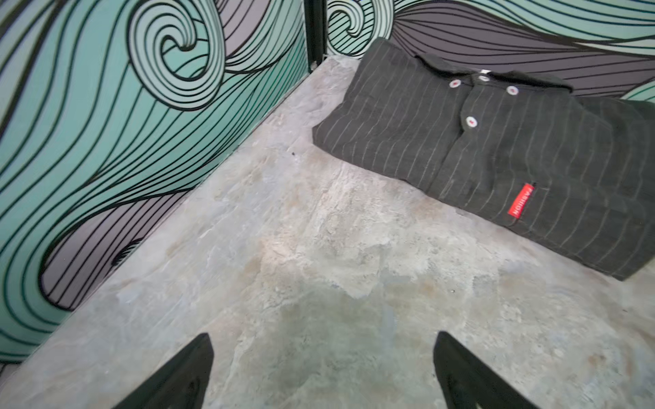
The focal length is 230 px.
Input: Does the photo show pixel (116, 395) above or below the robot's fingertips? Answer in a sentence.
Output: Pixel (116, 395) appears below the robot's fingertips in the photo.
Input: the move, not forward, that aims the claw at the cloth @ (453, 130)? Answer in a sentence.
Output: Pointing the fingers straight at the cloth calls for a shift of 0.140 m right and 0.049 m up.
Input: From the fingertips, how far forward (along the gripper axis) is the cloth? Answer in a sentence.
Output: Measured along the approach axis, the fingertips are short of the cloth by 0.186 m.
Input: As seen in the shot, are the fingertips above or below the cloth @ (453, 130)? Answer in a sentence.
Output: In the shot, the fingertips are below the cloth @ (453, 130).
